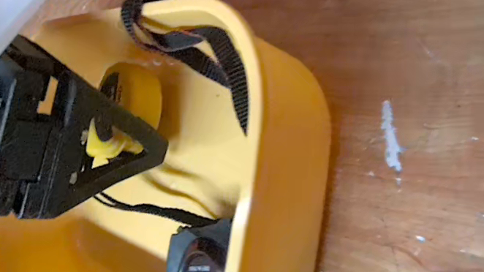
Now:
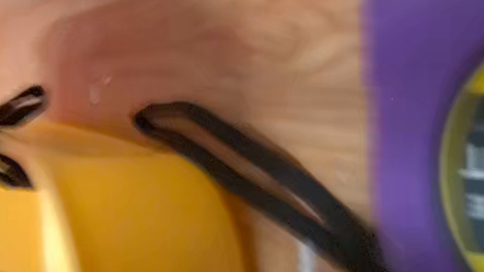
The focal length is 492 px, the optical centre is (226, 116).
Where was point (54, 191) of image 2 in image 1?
[233, 18]
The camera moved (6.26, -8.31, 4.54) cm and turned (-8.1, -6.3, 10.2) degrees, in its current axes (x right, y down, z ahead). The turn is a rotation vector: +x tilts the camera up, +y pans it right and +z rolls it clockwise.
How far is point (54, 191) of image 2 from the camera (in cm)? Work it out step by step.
In image 1: (233, 18)
Lens distortion: small, but non-square pixels can throw off triangulation
Estimated depth ≈ 13.7 cm
